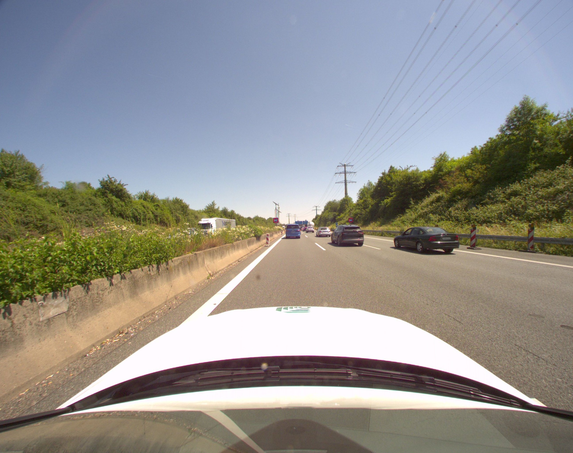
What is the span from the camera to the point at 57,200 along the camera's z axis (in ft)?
83.7

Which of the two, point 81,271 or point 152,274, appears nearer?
point 81,271

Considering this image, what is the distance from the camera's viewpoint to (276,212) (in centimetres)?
4849

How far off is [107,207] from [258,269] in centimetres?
3524

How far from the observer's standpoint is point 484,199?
2210 centimetres

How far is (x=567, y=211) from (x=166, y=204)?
193 feet

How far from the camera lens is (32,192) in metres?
22.5

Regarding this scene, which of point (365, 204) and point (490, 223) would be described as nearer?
point (490, 223)

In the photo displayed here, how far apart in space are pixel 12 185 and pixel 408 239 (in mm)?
38505

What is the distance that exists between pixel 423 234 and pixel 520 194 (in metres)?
16.1

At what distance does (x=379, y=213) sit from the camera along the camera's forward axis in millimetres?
46592

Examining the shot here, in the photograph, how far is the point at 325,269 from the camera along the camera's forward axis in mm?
7412

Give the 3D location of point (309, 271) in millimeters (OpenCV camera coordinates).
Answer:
(648, 1554, 7296)

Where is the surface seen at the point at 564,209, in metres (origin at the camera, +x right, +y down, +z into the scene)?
(17.60, -1.02, 13.80)

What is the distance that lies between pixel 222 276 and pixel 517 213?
2210cm

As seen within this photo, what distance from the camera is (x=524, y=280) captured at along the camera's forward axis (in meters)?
5.64

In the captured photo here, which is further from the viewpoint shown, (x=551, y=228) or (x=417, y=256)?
(x=551, y=228)

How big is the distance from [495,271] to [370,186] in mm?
67312

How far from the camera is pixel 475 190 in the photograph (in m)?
22.8

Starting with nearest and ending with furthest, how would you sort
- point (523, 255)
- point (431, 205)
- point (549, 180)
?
point (523, 255), point (549, 180), point (431, 205)

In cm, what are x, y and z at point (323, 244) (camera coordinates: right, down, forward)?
(281, 160, 1837)

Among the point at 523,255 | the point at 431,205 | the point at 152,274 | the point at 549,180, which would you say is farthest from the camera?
the point at 431,205

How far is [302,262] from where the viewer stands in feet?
29.9
